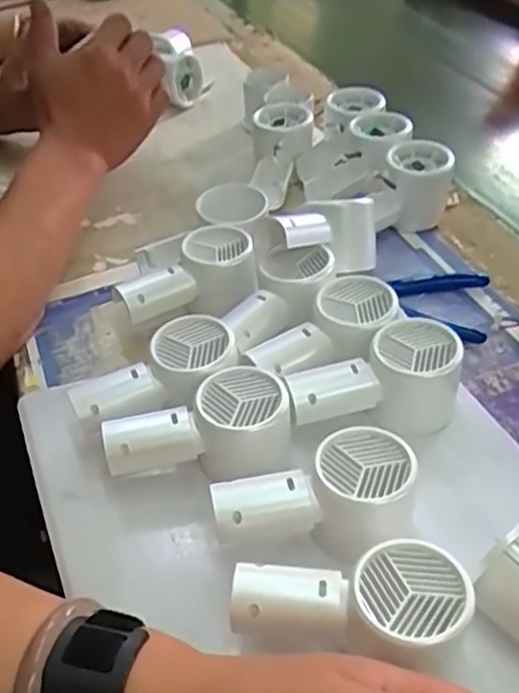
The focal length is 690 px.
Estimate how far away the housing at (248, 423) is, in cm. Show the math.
Opposite edges: (240, 365), (240, 478)
Physical size ≈ 7.0 cm
Size in the image = 478 − 365 = 113 px
Distance = focal length × physical size / size in the image = 690 × 7.0 / 113 = 42.7 cm
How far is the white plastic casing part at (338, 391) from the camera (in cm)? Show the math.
Opposite edges: (291, 402), (379, 381)
Physical size ≈ 5.8 cm
Size in the image = √((379 − 291)² + (402 − 381)²) = 90 px
Distance = focal length × physical size / size in the image = 690 × 5.8 / 90 = 44.5 cm
